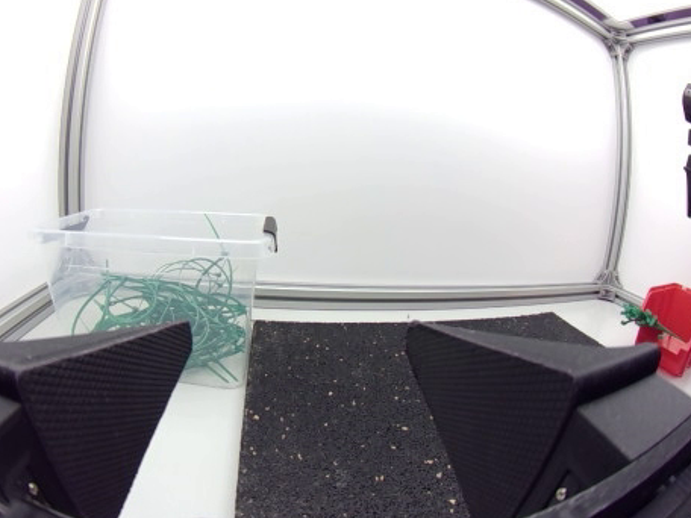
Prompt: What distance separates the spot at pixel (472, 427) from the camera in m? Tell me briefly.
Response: It's roughly 0.081 metres from the lens.

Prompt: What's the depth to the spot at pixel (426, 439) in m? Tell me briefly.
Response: Around 0.293 metres.

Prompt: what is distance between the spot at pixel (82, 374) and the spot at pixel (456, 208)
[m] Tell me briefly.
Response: It comes to 0.691 metres.

